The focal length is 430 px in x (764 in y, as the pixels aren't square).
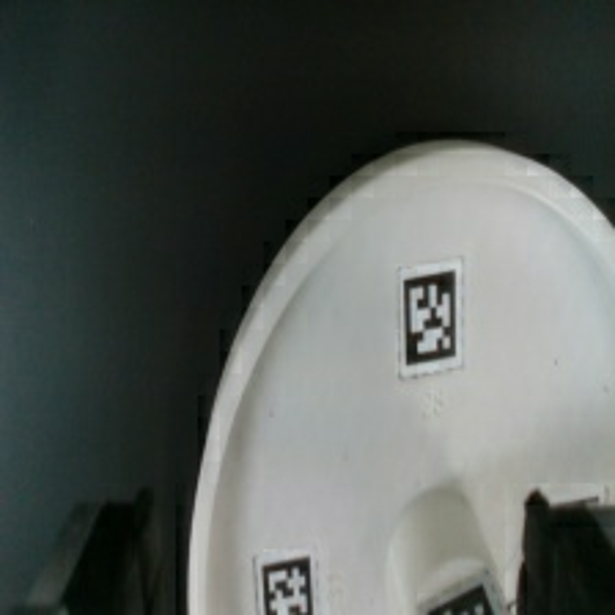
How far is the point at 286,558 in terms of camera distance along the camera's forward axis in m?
0.176

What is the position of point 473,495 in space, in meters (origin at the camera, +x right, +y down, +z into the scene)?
(0.066, 0.044, 0.177)

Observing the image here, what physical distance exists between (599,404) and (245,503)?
0.143 meters

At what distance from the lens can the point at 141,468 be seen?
17.3 cm

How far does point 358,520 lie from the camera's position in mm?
175

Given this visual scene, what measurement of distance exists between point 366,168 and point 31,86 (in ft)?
0.383

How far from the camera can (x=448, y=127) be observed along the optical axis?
160 millimetres

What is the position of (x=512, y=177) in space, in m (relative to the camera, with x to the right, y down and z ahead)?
(0.071, -0.025, 0.154)

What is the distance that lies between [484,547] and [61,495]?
0.557ft

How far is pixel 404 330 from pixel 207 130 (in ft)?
0.274

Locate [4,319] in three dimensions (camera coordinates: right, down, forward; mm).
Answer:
(-113, 4, 159)

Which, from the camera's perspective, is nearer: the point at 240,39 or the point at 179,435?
the point at 240,39

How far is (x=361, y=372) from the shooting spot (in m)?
0.166

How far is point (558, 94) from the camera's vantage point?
16.1 cm

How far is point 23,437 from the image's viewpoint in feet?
0.548

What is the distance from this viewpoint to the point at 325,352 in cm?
16.3

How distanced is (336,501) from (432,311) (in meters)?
0.057

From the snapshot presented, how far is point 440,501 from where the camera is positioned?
6.96 inches

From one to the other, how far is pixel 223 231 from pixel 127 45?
47mm

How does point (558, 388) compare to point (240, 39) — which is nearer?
point (240, 39)
